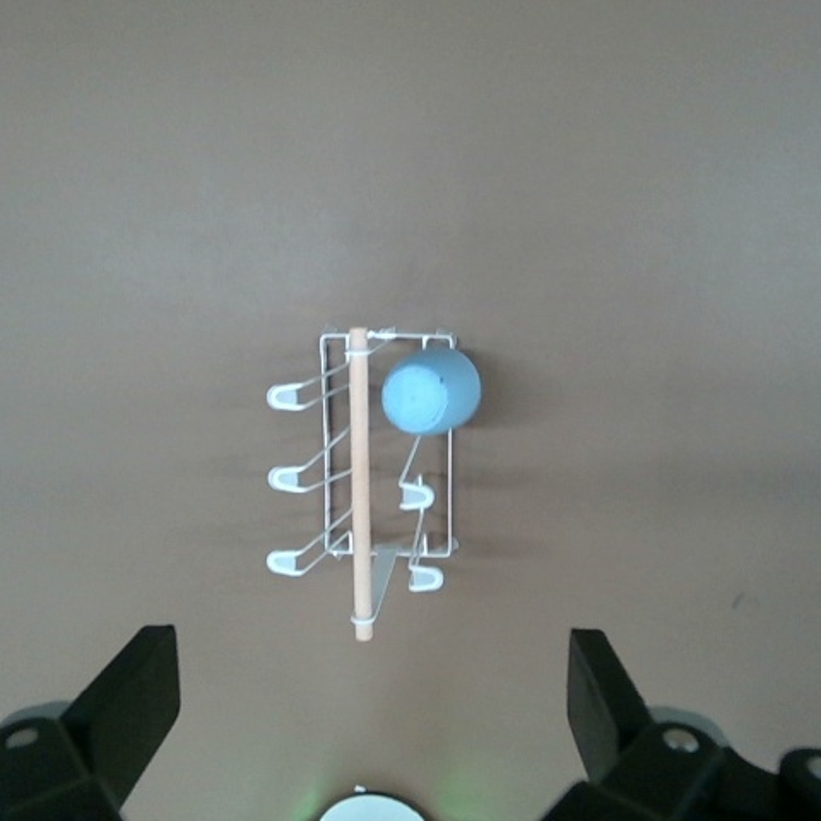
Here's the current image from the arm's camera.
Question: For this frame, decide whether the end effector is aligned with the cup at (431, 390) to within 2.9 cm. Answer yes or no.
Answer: no

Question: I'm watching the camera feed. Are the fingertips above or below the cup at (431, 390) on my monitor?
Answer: In the picture, the fingertips are below the cup at (431, 390).

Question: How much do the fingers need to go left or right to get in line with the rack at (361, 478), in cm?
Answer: 3.1 cm left, roughly.

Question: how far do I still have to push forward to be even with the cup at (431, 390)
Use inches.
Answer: Around 13.9 in forward.

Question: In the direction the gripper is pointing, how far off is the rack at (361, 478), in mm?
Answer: It's 350 mm.

